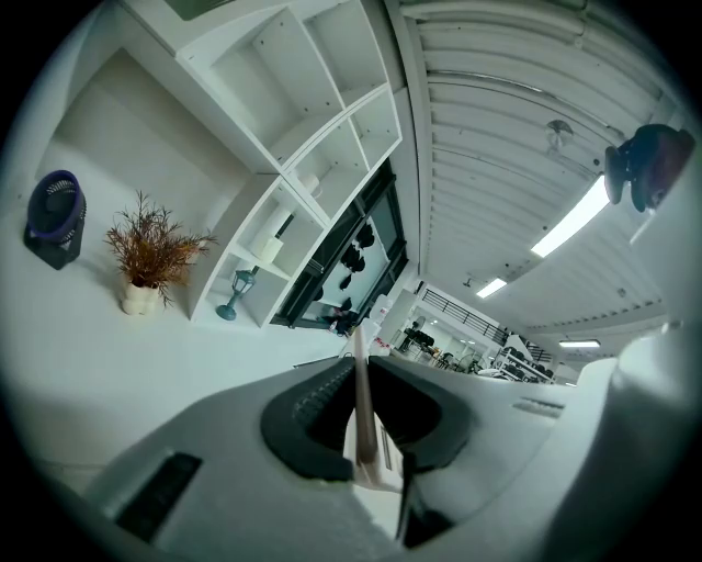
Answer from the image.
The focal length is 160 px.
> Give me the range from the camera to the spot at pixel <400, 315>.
The camera is 391.9 cm from the spot at pixel <400, 315>.
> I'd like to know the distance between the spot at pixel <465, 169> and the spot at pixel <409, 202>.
Around 97.0 cm.
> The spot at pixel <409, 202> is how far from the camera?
The depth is 234.5 cm.
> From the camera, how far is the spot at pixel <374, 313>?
It's about 271.7 cm away.
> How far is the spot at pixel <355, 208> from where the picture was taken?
I'd say 172.2 cm.
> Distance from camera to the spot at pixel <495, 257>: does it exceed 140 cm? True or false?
true
